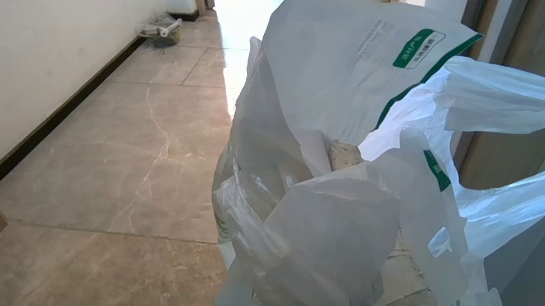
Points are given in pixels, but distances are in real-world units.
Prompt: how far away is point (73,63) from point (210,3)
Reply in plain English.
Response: The distance separating point (210,3) and point (73,63) is roughly 114 centimeters.

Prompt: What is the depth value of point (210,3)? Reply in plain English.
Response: The depth of point (210,3) is 241 centimeters.

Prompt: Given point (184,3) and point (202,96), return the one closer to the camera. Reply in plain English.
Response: Point (184,3) and point (202,96) differ in depth, and the closer of them is point (202,96).

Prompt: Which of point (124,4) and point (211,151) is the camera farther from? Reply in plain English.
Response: Measured from the camera, the farther of point (124,4) and point (211,151) is point (124,4).

